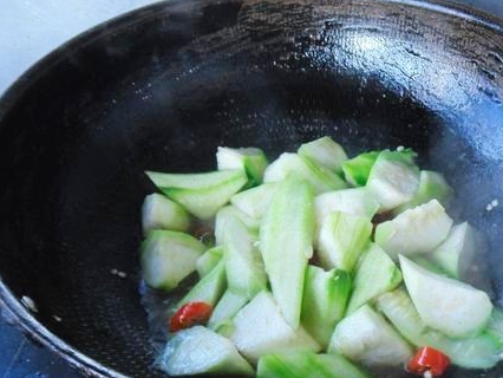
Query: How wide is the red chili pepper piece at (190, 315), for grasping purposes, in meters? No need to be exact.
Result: 0.01
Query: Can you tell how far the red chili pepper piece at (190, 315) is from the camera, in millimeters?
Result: 517
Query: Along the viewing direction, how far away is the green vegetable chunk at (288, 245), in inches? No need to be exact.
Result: 21
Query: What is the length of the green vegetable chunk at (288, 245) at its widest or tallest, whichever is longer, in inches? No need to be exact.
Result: 3
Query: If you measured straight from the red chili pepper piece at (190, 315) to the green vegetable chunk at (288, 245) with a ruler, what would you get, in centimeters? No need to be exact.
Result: 6
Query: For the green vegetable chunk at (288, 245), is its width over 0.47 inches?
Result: yes
